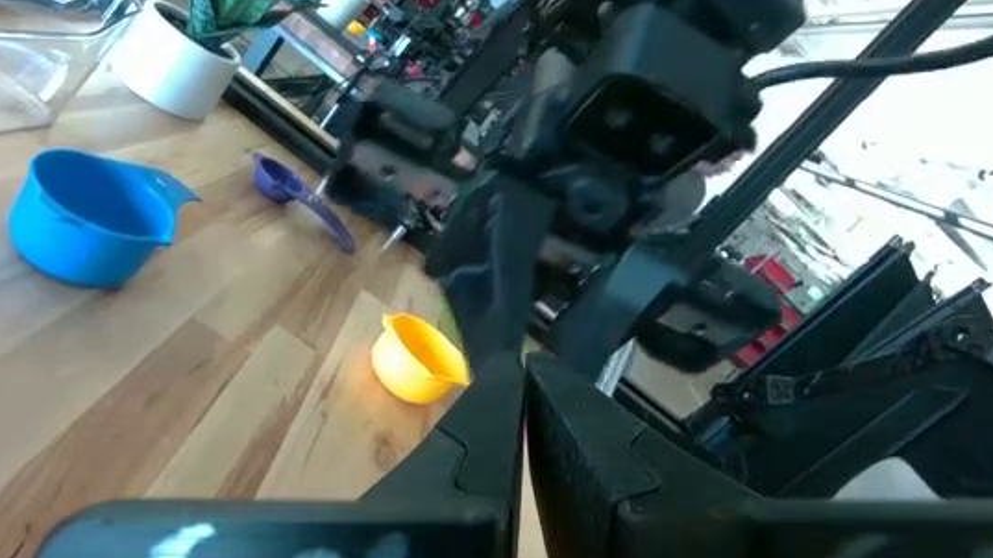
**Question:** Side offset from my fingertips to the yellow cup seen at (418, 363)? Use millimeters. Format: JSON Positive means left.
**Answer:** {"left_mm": 53}

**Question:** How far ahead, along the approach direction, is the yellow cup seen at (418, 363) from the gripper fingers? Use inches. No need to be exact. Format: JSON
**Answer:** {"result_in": 12}

